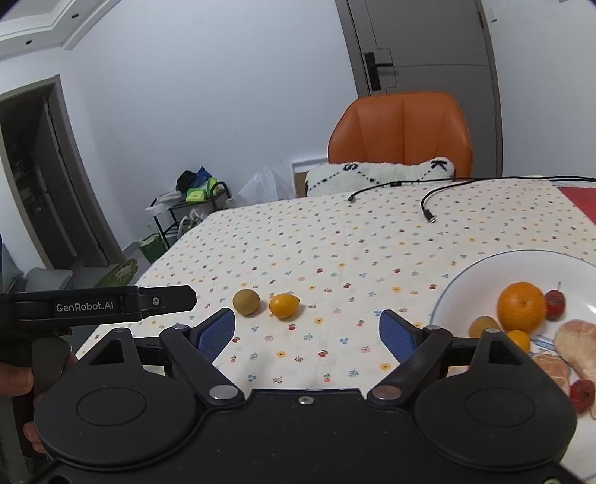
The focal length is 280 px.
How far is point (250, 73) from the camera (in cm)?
147.0
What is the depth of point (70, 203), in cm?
208.1
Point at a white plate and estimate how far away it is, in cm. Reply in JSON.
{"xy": [470, 296], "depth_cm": 19.1}
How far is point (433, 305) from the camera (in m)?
0.232
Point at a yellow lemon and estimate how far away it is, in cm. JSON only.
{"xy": [282, 305], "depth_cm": 25.8}
